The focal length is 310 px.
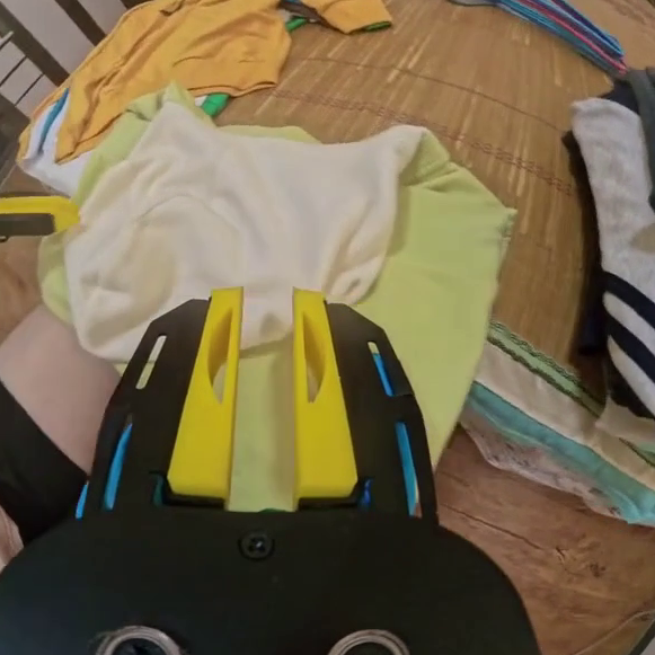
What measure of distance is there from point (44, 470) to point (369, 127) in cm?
53.1

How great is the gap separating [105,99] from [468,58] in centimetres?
64.9

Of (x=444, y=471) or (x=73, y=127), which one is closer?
(x=73, y=127)

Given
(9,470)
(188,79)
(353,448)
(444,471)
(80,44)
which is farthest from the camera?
(80,44)

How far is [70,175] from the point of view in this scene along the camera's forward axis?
1.321 ft

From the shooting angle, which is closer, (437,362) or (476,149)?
(437,362)

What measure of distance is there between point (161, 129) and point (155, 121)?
0.073 feet

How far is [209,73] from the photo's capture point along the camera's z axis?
361 millimetres

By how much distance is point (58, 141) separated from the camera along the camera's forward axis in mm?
407

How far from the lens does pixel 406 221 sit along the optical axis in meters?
0.26

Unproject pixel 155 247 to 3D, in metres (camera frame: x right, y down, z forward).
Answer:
(-0.162, -0.075, 0.261)

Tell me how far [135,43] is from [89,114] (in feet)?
0.70

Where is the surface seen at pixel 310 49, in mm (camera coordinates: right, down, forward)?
(-1, -451, 395)

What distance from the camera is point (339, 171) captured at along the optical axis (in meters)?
0.25

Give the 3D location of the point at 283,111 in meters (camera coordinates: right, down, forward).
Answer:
(-0.046, -0.285, 0.355)

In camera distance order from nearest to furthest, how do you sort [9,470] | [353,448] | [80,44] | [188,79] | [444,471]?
[353,448] → [9,470] → [188,79] → [444,471] → [80,44]

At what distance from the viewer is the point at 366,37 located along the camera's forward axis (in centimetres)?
38.7

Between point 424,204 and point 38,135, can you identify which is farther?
point 38,135

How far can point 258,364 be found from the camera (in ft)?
0.76

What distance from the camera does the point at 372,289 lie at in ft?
0.80

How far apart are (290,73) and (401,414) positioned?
0.50 metres

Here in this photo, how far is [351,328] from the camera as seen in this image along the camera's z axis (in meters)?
0.10

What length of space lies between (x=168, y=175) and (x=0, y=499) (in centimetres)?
39.7
